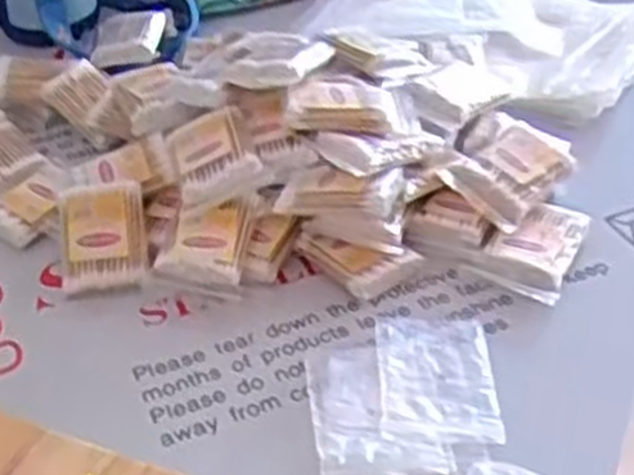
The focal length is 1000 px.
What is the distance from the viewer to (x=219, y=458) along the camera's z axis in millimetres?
557

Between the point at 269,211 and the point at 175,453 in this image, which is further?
the point at 269,211

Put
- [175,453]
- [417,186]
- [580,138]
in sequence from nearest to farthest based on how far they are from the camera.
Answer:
[175,453] → [417,186] → [580,138]

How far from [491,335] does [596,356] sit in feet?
0.211

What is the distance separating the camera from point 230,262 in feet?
2.120

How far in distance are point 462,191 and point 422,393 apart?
16.9 centimetres

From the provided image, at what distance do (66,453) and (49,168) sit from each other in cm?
31.2

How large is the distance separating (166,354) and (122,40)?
35.3 centimetres

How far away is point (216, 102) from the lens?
0.711 m

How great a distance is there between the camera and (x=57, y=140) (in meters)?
0.813

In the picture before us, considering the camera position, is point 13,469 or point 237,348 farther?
point 237,348

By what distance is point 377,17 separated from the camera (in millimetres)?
934

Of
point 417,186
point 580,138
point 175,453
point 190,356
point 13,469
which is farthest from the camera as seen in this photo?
point 580,138

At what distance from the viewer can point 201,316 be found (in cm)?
64.5

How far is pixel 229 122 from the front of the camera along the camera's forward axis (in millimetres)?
693

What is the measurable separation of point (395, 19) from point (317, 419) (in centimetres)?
47.9

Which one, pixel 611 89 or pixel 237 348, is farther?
pixel 611 89

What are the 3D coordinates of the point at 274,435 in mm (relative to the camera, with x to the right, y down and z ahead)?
(-24, 113, 566)

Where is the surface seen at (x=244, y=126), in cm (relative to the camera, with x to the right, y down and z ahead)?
(-5.1, -7.9, 70.5)

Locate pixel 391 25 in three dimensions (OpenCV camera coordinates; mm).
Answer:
(68, -193, 910)

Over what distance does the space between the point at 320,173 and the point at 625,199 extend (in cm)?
22.4

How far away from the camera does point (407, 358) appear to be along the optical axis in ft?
1.990

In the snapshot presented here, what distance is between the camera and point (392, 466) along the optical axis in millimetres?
542
